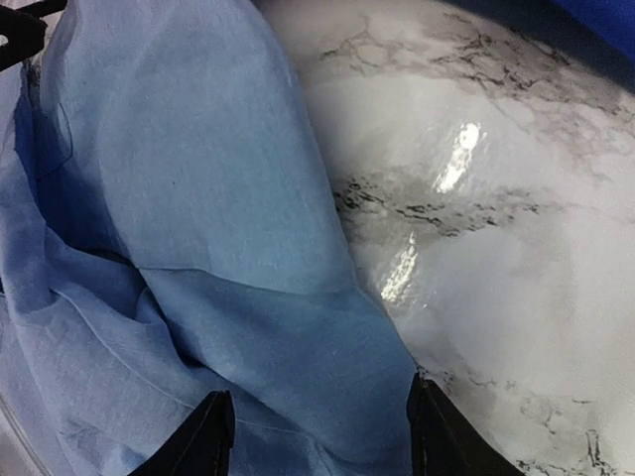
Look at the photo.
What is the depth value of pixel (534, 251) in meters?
The camera is 0.094 metres from pixel (534, 251).
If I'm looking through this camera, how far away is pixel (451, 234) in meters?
It's about 0.104 metres away.
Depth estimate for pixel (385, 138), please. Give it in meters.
Depth: 0.111 metres.
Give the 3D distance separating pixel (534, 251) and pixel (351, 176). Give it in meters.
Approximately 0.067 metres.
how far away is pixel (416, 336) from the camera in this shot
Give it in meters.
The camera is 0.109 metres from pixel (416, 336).
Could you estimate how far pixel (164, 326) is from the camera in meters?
Its depth is about 0.105 metres.
